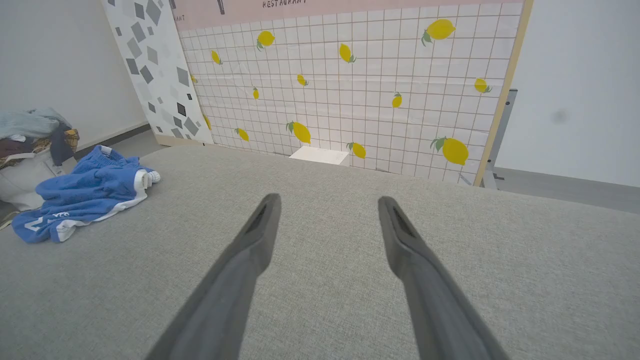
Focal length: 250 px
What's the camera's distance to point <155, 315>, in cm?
Approx. 23.2 cm.

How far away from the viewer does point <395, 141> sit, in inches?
Approx. 35.1 in.

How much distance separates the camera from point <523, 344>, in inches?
Approx. 7.3 in.

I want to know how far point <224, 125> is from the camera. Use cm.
Approx. 124.0 cm.

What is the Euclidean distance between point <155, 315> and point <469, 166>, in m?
Approx. 0.897 m.

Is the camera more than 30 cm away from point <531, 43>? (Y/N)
Y.

